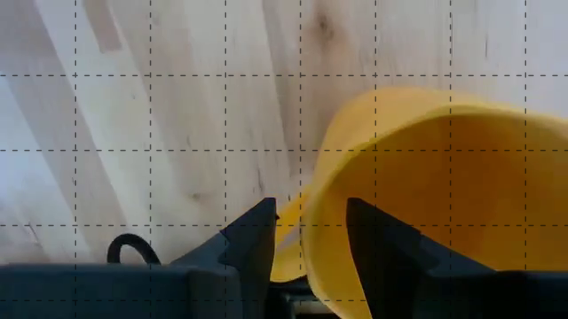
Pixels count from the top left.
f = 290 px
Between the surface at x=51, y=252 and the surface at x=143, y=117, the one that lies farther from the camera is the surface at x=51, y=252.
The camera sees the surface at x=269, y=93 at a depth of 168 millimetres.
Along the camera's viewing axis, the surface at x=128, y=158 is 197 millimetres out.
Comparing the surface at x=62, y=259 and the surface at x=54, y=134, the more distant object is the surface at x=62, y=259.
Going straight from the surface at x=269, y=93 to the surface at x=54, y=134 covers 156 millimetres.
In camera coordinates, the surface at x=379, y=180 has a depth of 166 millimetres.
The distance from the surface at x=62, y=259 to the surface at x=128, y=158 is 130 millimetres.
